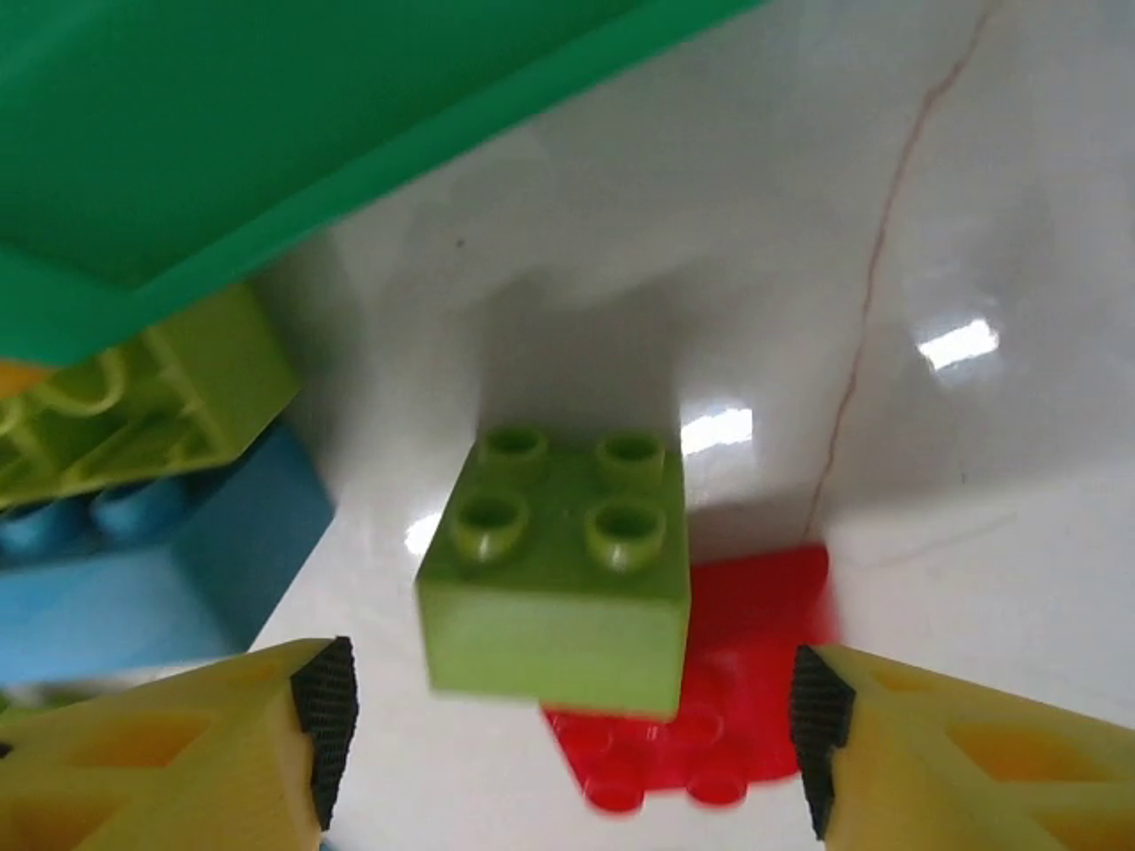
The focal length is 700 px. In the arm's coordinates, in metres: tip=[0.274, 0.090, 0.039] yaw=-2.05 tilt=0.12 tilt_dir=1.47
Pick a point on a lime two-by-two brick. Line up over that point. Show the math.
Lime two-by-two brick: at (559, 568)
Spot straight below the gripper: (574, 674)
Offset right in the picture ≈ -0.001 m
Offset up in the picture ≈ 0.022 m
Picture right, in the arm's axes = (cos(yaw), sin(yaw)) = (cos(-2.05), sin(-2.05)) = (-0.461, -0.887)
Picture up, in the arm's axes = (-sin(yaw), cos(yaw)) = (0.887, -0.461)
Move = offset right * picture right + offset up * picture up = -0.001 * (-0.461, -0.887) + 0.022 * (0.887, -0.461) = (0.020, -0.009) m
Goal = tip + move = (0.274, 0.090) + (0.020, -0.009) = (0.294, 0.081) m
Distance to move = sqrt(0.020^2 + (-0.009)^2) = 0.022 m
Lined up before moving (within 0.02 m)? 0.022 >= 0.02, so no
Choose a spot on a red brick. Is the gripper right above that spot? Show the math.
Red brick: at (727, 708)
Spot straight below the gripper: (574, 674)
Offset right in the picture ≈ 0.023 m
Offset up in the picture ≈ -0.011 m
Picture right, in the arm's axes = (cos(yaw), sin(yaw)) = (cos(-2.05), sin(-2.05)) = (-0.461, -0.887)
Picture up, in the arm's axes = (-sin(yaw), cos(yaw)) = (0.887, -0.461)
Move = offset right * picture right + offset up * picture up = 0.023 * (-0.461, -0.887) + (-0.011) * (0.887, -0.461) = (-0.020, -0.015) m
Goal = tip + move = (0.274, 0.090) + (-0.020, -0.015) = (0.254, 0.075) m
Distance to move = sqrt((-0.020)^2 + (-0.015)^2) = 0.025 m
Lined up (within 0.02 m)? 0.025 >= 0.02, so no
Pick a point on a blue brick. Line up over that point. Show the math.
Blue brick: at (126, 568)
Spot straight below the gripper: (574, 674)
Offset right in the picture ≈ -0.054 m
Offset up in the picture ≈ 0.019 m
Picture right, in the arm's axes = (cos(yaw), sin(yaw)) = (cos(-2.05), sin(-2.05)) = (-0.461, -0.887)
Picture up, in the arm's axes = (-sin(yaw), cos(yaw)) = (0.887, -0.461)
Move = offset right * picture right + offset up * picture up = -0.054 * (-0.461, -0.887) + 0.019 * (0.887, -0.461) = (0.042, 0.039) m
Goal = tip + move = (0.274, 0.090) + (0.042, 0.039) = (0.316, 0.129) m
Distance to move = sqrt(0.042^2 + 0.039^2) = 0.057 m
Lined up before moving (within 0.02 m)? 0.057 >= 0.02, so no
